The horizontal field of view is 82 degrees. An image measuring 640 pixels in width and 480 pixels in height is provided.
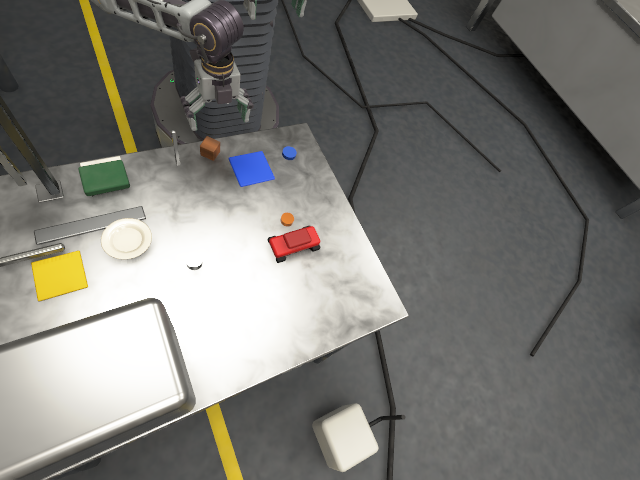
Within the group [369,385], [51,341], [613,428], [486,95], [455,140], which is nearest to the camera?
[51,341]

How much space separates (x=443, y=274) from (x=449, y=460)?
853 mm

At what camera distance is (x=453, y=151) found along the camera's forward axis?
2395mm

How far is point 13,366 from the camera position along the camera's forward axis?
0.501m

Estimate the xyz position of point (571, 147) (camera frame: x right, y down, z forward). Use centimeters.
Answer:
(186.3, -68.5, 272.5)

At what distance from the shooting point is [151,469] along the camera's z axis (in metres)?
1.287

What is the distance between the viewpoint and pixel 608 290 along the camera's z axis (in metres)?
2.180

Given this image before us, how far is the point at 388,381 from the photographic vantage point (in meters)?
1.597

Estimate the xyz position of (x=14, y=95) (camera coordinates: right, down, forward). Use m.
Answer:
(-1.501, -0.710, 1.807)

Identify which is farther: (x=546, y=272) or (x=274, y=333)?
(x=546, y=272)

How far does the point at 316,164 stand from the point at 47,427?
824 millimetres

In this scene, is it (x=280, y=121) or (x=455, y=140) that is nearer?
(x=280, y=121)

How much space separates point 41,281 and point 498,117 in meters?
2.851

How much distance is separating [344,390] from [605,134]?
2427mm

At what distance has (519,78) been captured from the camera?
117.01 inches

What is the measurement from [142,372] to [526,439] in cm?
178.3

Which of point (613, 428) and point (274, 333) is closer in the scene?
point (274, 333)

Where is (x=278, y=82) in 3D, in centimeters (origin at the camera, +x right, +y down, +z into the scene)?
(-25.8, -98.0, 228.9)

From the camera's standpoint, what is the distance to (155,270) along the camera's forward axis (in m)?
0.822

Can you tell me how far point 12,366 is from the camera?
50.0 cm

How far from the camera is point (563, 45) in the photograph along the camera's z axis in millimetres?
2537

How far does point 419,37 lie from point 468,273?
1.986m

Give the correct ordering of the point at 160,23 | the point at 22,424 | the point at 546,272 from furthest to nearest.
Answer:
the point at 546,272, the point at 160,23, the point at 22,424
